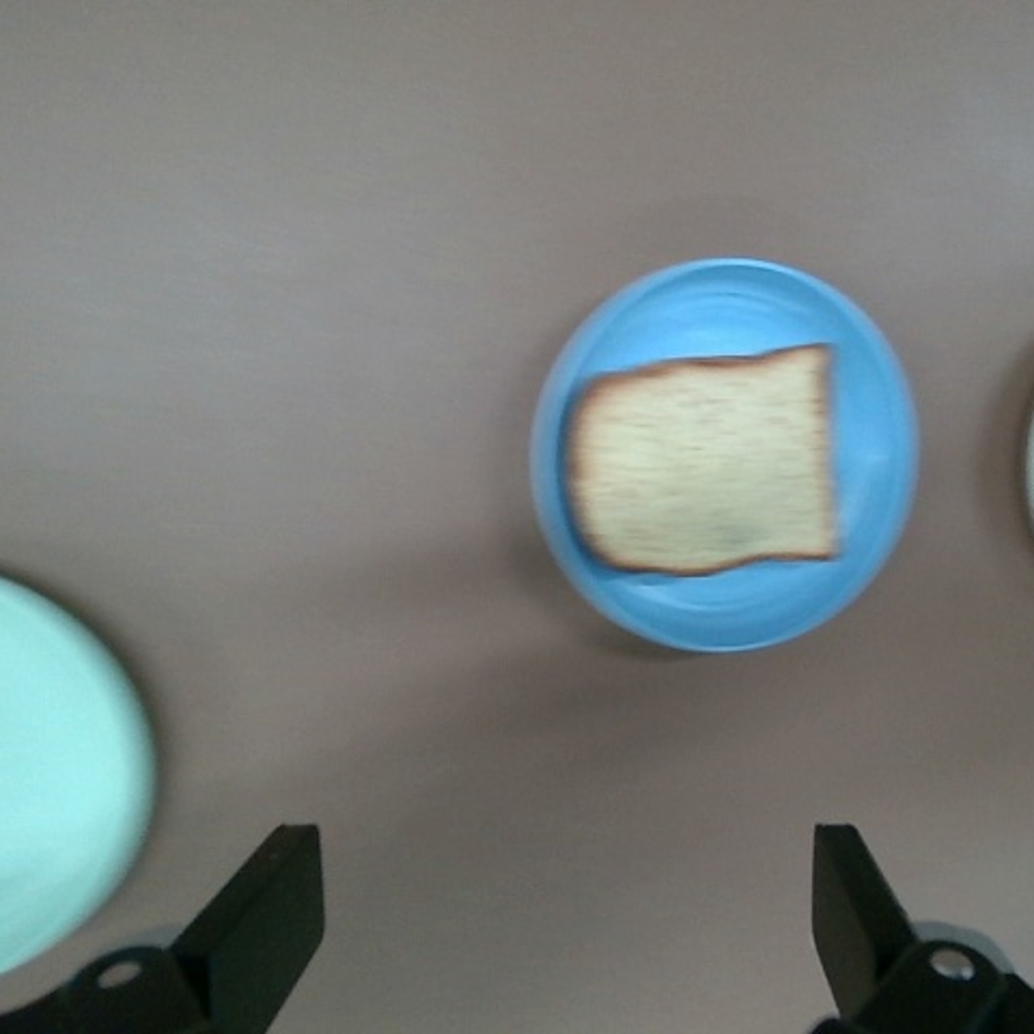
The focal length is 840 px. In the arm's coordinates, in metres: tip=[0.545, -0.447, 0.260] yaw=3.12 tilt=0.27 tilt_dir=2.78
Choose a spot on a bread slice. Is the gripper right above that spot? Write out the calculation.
Bread slice: at (699, 457)
Going straight down, the gripper lands at: (467, 561)
Error right in the picture ≈ 0.114 m
Error up in the picture ≈ 0.049 m
Picture right, in the arm's axes = (cos(yaw), sin(yaw)) = (cos(3.12), sin(3.12)) = (-1.000, 0.022)
Picture up, in the arm's axes = (-sin(yaw), cos(yaw)) = (-0.022, -1.000)
Move = error right · picture right + error up · picture up = 0.114 · (-1.000, 0.022) + 0.049 · (-0.022, -1.000) = (-0.115, -0.046) m
New position = tip + move = (0.545, -0.447) + (-0.115, -0.046) = (0.430, -0.493) m
Distance to move = √((-0.115)² + (-0.046)²) = 0.124 m
Lined up (within 0.02 m)? 0.124 ≥ 0.02, so no
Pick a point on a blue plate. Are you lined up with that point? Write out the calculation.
Blue plate: at (714, 306)
Going straight down, the gripper lands at: (467, 561)
Error right in the picture ≈ 0.130 m
Error up in the picture ≈ 0.125 m
Picture right, in the arm's axes = (cos(yaw), sin(yaw)) = (cos(3.12), sin(3.12)) = (-1.000, 0.022)
Picture up, in the arm's axes = (-sin(yaw), cos(yaw)) = (-0.022, -1.000)
Move = error right · picture right + error up · picture up = 0.130 · (-1.000, 0.022) + 0.125 · (-0.022, -1.000) = (-0.133, -0.122) m
New position = tip + move = (0.545, -0.447) + (-0.133, -0.122) = (0.412, -0.569) m
Distance to move = √((-0.133)² + (-0.122)²) = 0.180 m
Lined up (within 0.02 m)? 0.180 ≥ 0.02, so no
